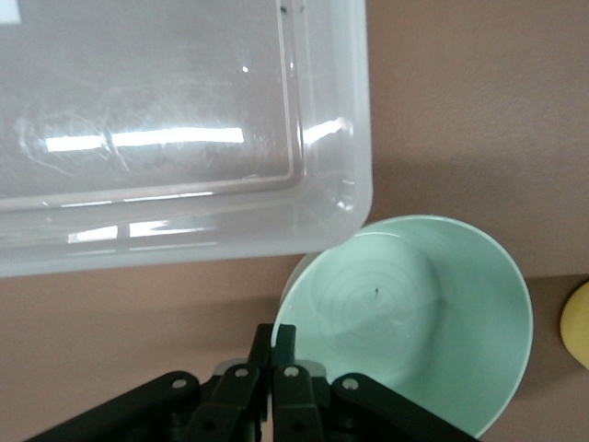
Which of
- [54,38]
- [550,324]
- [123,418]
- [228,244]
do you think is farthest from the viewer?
[550,324]

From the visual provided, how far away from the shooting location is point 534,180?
0.648ft

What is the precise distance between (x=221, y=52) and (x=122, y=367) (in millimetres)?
181

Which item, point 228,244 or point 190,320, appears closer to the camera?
point 228,244

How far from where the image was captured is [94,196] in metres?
0.189

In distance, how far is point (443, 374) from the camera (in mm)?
185

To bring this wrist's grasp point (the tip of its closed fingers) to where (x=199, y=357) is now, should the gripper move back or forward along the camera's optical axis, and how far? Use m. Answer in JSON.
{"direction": "forward", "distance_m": 0.039}

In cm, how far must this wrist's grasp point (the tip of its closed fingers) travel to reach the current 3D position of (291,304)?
3.0

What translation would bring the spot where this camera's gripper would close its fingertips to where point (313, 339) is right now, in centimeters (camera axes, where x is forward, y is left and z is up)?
(3.0, -1.9, 0.0)

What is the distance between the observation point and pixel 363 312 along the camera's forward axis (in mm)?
199

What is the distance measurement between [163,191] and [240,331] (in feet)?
0.291

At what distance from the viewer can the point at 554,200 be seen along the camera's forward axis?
20.0cm

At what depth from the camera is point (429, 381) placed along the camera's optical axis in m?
0.189

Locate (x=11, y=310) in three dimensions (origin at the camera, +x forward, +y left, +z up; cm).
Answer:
(19.4, 15.7, -4.7)

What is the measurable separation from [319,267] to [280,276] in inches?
0.95

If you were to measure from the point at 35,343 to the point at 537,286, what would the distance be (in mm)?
289

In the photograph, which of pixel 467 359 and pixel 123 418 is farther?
pixel 467 359

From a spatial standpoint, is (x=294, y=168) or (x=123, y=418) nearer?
(x=123, y=418)

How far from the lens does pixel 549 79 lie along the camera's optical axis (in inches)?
7.46

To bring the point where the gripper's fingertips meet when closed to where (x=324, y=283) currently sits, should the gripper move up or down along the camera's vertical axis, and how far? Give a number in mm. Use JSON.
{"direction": "up", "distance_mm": 31}

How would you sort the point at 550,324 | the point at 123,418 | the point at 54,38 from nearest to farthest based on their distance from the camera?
the point at 123,418, the point at 54,38, the point at 550,324

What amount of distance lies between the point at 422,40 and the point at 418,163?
63 millimetres

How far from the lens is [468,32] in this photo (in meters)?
0.184

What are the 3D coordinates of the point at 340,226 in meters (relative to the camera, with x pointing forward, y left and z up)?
(0.100, -0.012, -0.001)

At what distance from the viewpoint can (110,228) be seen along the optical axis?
0.190 m

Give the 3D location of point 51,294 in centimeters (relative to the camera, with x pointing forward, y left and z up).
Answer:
(19.4, 13.5, -3.8)

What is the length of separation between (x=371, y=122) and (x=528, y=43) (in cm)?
9.2
